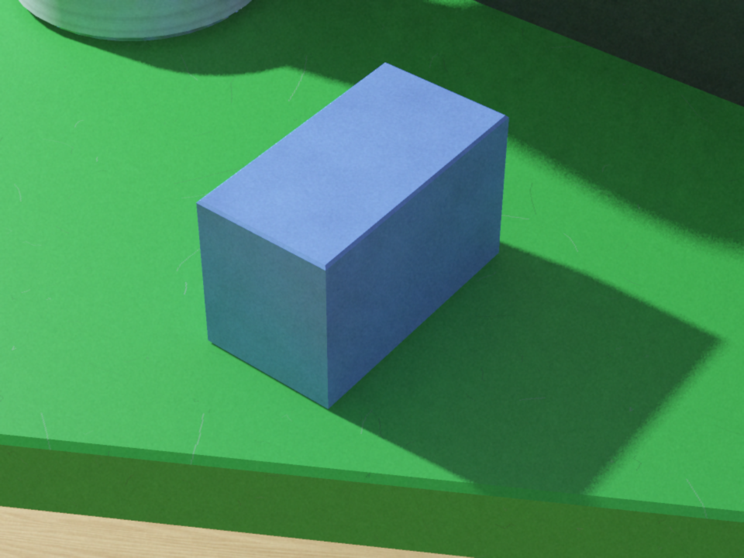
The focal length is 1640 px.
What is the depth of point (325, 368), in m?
0.43
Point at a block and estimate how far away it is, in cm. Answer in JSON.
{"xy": [352, 231], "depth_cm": 42.1}
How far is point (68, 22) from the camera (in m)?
0.57
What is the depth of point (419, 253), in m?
0.45
